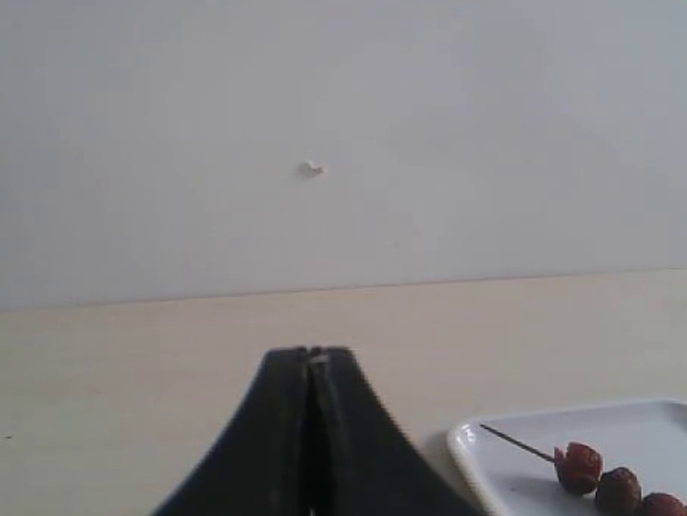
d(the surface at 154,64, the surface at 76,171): 11 centimeters.
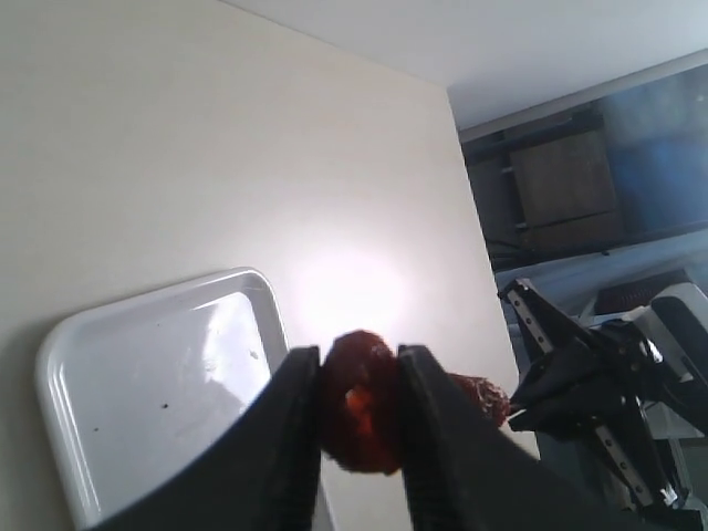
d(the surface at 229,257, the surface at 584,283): 213 centimeters.
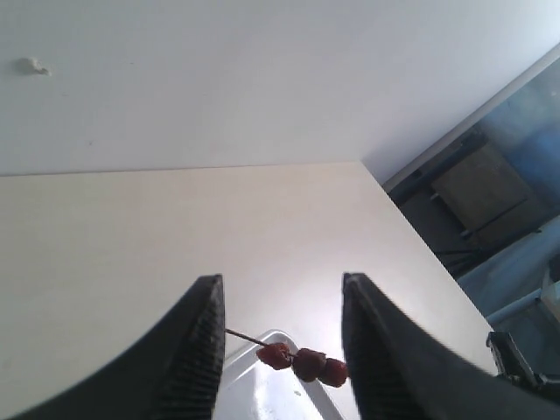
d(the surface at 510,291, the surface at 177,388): 243 centimeters.
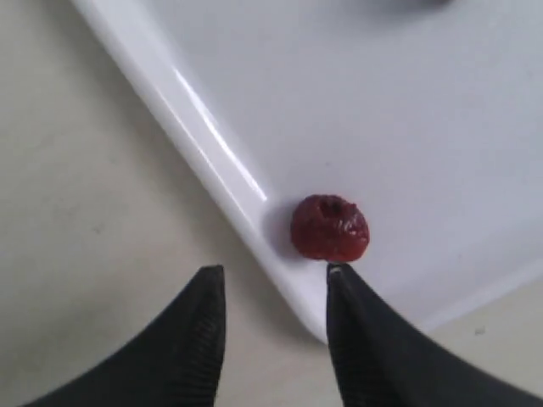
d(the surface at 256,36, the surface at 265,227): 7 centimeters.
